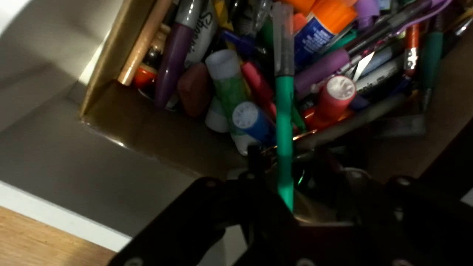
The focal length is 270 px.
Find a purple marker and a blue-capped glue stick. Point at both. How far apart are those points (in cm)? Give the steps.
Purple marker: at (179, 38), depth ≈ 15.8 cm
Blue-capped glue stick: at (252, 122), depth ≈ 15.9 cm
Offset in the image plane ≈ 6.5 cm
Depth offset = 15.9 - 15.8 = 0.1 cm
Straight-line distance = sqrt(offset in the image plane^2 + depth offset^2) = sqrt(6.5^2 + 0.1^2) = 6.5 cm
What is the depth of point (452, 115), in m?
0.178
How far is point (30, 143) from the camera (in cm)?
15.3
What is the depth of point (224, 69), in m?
0.163
